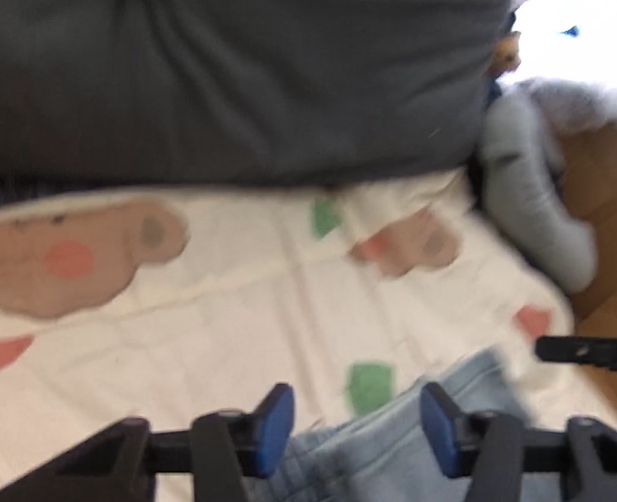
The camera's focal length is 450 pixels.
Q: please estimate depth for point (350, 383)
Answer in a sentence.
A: The distance between the lens and point (350, 383) is 34.2 centimeters.
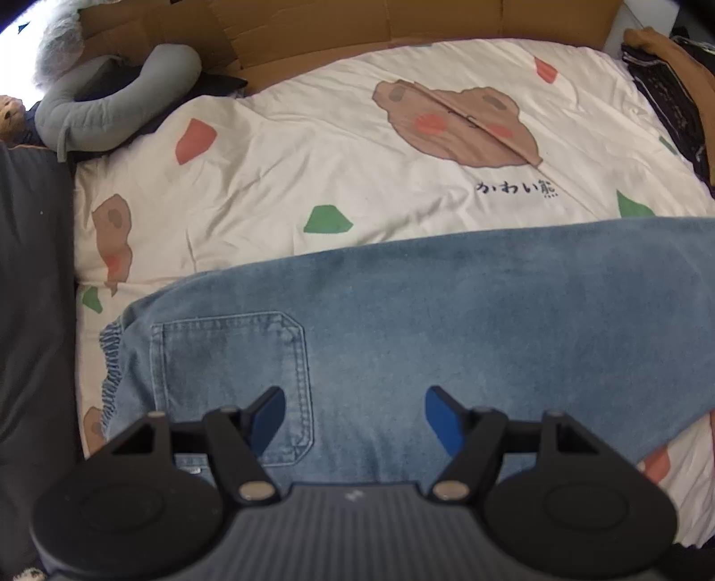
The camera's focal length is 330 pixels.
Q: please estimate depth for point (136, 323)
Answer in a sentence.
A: The distance between the lens and point (136, 323) is 31.6 centimeters.
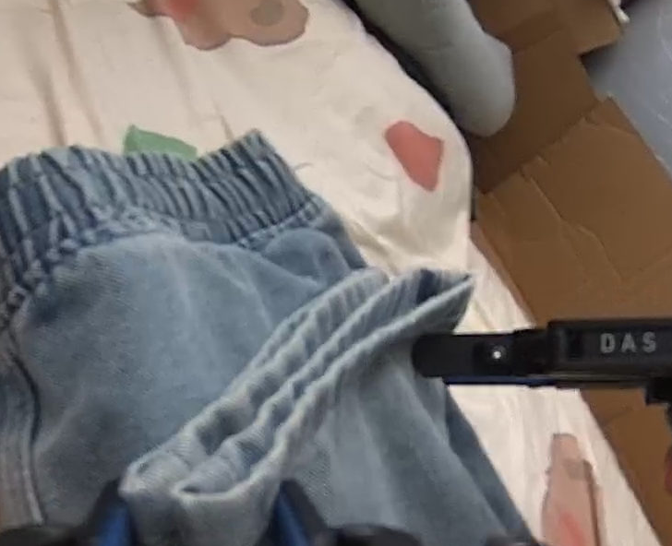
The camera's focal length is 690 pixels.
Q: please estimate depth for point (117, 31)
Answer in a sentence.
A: The distance between the lens and point (117, 31) is 40.8 centimeters.
